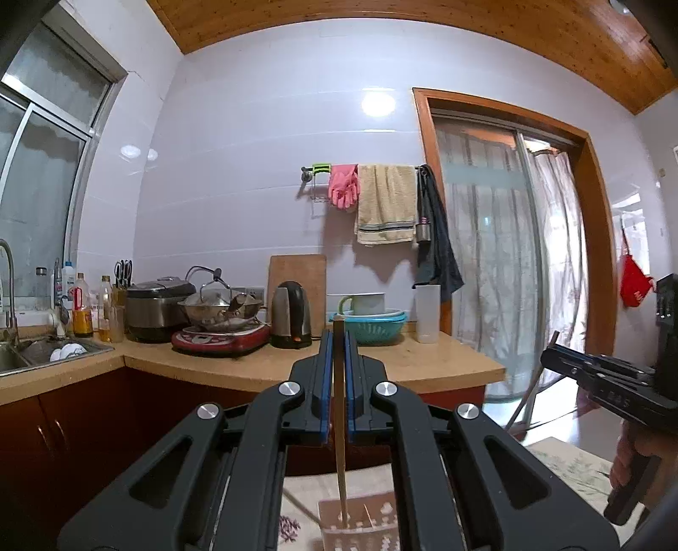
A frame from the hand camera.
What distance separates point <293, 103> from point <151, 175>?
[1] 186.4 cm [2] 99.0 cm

2

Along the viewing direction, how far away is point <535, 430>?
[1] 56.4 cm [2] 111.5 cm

2

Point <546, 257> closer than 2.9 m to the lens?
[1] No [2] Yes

2

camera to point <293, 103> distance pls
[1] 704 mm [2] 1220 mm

2

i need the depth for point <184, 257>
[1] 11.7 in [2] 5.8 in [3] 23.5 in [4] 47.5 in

4

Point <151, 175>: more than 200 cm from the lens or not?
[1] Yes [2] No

2

